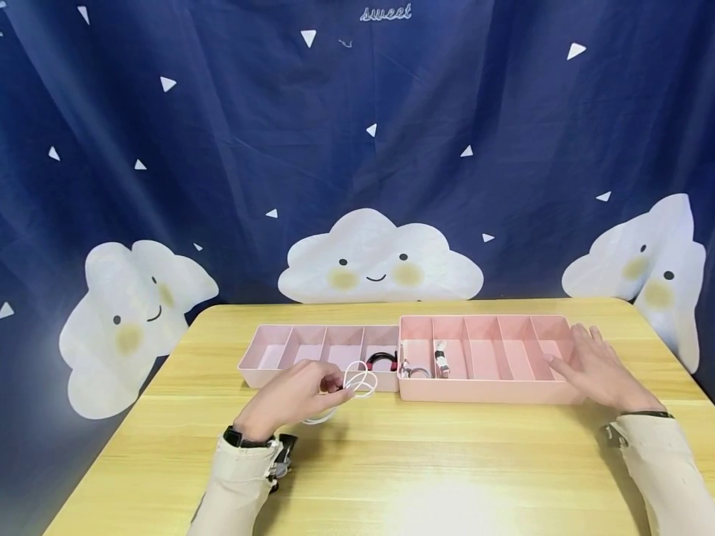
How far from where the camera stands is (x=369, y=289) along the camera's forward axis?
810 millimetres

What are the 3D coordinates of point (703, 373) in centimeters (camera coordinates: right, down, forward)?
(56.4, 19.2, 53.4)

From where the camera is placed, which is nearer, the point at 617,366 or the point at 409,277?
the point at 617,366

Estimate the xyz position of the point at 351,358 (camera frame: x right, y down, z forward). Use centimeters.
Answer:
(-1.2, 19.9, 69.5)

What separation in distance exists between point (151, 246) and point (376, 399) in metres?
0.580

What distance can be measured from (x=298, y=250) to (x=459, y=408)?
1.516 feet

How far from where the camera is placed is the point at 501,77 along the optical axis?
533mm

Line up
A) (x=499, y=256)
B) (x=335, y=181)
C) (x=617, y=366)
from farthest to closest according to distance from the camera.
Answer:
(x=499, y=256) > (x=335, y=181) > (x=617, y=366)

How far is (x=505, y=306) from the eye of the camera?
801mm

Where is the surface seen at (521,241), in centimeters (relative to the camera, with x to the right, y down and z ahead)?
(33.7, -6.0, 69.6)

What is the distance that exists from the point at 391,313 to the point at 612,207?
50.5 cm

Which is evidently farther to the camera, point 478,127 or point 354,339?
point 354,339

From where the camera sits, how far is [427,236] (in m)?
0.726

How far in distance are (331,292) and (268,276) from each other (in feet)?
0.484

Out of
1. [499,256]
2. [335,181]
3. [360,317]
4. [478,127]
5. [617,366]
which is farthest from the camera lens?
[360,317]

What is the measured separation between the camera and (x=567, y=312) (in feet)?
2.401

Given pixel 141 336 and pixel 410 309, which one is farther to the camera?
pixel 410 309

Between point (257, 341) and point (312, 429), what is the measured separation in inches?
8.99

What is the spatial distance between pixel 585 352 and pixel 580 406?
0.109 metres

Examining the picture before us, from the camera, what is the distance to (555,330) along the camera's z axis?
25.41 inches

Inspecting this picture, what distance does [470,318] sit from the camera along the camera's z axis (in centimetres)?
66.1

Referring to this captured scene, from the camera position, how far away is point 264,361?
727 mm

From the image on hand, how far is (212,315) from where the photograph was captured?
2.882ft
